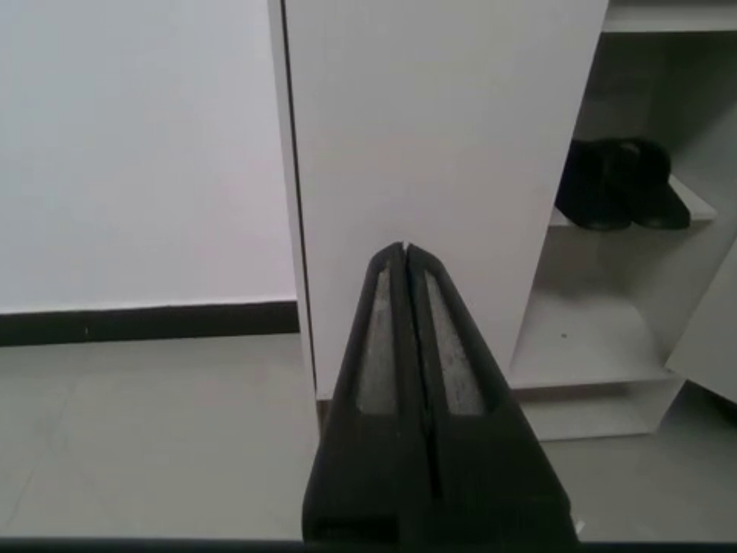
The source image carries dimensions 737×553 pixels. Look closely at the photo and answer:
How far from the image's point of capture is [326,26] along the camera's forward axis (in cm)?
33.5

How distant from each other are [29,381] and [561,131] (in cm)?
81.2

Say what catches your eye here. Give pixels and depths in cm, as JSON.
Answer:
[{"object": "grey floor", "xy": [105, 430], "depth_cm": 70.5}]

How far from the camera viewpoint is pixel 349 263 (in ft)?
1.501

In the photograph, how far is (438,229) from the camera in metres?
0.450

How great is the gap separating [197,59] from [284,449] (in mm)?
506

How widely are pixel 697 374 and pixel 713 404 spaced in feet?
0.717

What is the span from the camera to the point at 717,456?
2.269ft

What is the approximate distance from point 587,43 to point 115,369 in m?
0.760

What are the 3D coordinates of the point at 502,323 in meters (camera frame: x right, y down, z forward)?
(0.142, 0.050, 0.539)

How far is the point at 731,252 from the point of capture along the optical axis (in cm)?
50.8

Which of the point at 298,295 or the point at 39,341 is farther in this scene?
the point at 39,341

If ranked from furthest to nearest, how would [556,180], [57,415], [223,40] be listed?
[57,415], [223,40], [556,180]

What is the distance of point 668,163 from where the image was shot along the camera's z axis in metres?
0.584

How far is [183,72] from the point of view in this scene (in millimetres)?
595

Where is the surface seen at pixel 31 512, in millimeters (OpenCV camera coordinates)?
(-420, 294, 618)

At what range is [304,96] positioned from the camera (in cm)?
36.0
